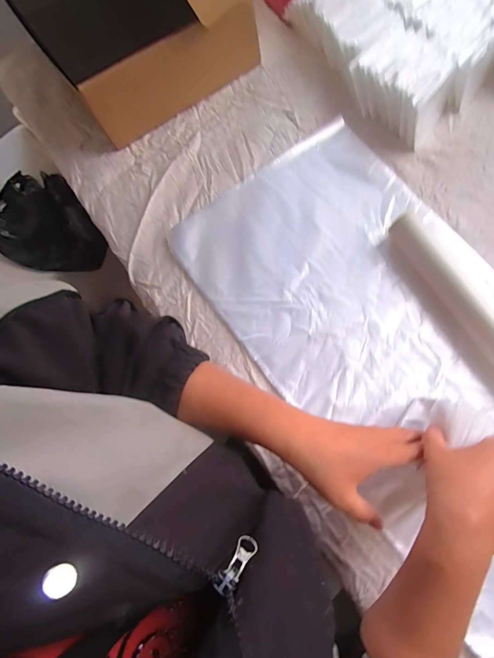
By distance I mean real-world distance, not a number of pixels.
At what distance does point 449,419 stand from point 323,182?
1.119 feet

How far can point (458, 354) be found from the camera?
355mm

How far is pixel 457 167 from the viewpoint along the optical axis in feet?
1.393

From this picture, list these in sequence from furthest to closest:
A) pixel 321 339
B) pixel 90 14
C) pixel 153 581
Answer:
pixel 90 14 > pixel 321 339 > pixel 153 581

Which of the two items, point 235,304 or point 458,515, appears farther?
point 235,304

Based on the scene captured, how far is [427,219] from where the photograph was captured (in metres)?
0.403

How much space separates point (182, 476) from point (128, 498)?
0.132 ft

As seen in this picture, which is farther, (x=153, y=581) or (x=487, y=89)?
(x=487, y=89)

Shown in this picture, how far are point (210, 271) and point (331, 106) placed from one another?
0.979ft

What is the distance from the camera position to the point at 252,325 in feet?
1.331

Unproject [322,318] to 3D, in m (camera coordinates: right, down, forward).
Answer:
(0.098, -0.011, 0.397)

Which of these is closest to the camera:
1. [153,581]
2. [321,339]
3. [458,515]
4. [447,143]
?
[153,581]

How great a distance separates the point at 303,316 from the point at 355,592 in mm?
305

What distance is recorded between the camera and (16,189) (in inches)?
27.91

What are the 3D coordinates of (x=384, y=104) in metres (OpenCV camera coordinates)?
(0.193, -0.304, 0.444)

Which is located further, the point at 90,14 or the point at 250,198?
the point at 90,14

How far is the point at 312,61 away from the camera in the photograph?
0.503 metres

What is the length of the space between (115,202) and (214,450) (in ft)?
1.274

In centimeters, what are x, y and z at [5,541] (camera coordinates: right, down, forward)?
(-8.5, 7.9, 13.1)

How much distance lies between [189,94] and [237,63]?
83 mm

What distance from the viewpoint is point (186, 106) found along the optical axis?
0.523 meters

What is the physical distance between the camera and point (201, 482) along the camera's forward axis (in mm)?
237

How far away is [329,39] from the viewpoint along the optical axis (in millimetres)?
466
